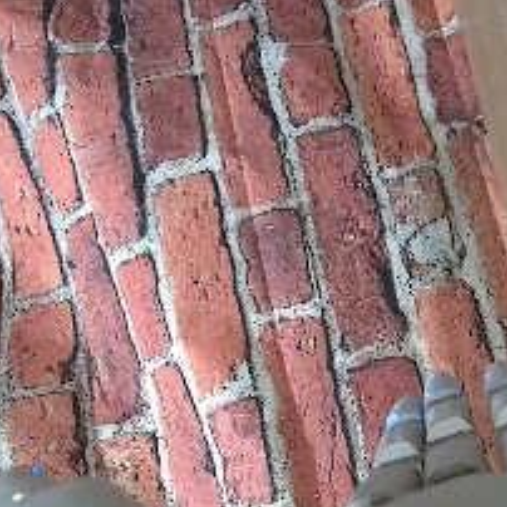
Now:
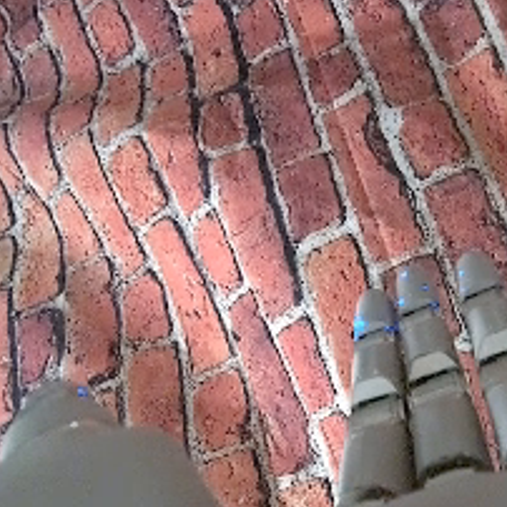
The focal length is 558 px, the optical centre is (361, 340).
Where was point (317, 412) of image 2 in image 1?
[150, 361]
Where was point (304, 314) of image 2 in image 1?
[147, 251]
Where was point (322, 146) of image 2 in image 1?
[192, 67]
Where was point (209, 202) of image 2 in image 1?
[53, 103]
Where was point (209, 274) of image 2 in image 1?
[46, 188]
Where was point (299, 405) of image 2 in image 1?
[133, 350]
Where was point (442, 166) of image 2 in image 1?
[320, 117]
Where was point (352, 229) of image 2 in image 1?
[213, 166]
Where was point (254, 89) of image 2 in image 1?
out of view
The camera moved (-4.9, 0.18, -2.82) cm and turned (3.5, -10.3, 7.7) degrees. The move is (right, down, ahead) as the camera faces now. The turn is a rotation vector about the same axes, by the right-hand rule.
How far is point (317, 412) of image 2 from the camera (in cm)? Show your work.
In image 1: (150, 361)
Lens distortion: small, but non-square pixels can throw off triangulation
Estimated depth: about 57.1 cm
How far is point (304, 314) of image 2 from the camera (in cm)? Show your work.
In image 1: (147, 251)
Lens distortion: small, but non-square pixels can throw off triangulation
Estimated depth: about 55.8 cm
